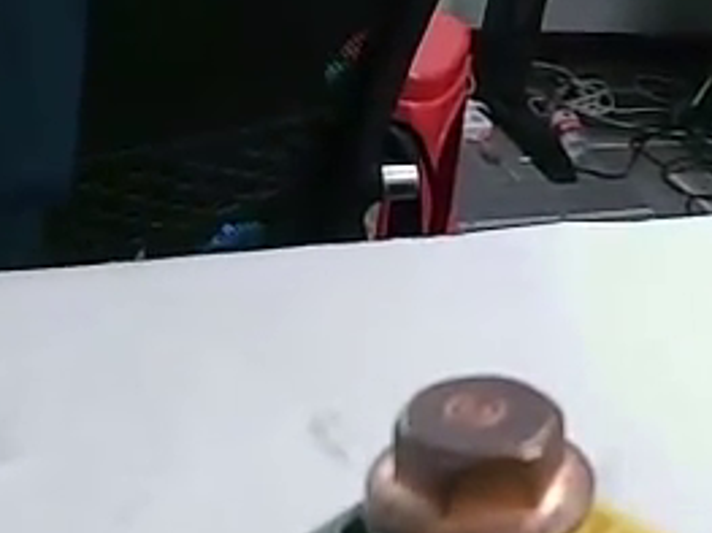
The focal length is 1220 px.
Q: Estimate the distance that separates the spot at (670, 123) and the bolt located at (480, 458). Use cm.
A: 239.8
Q: Order the bolt located at (480, 458) and the spot at (502, 204) by distance to the camera: which is closest?
A: bolt located at (480, 458)
Q: In terms of distance to the camera, which is greater: the spot at (217, 323) or the spot at (670, 123)?
A: spot at (670, 123)
Q: The spot at (664, 496) is how far from the camera? Use cm.
A: 53.1
Q: Quick sanity check: the spot at (323, 31) more than 50 centimeters out from the camera? Yes or no?
A: Yes
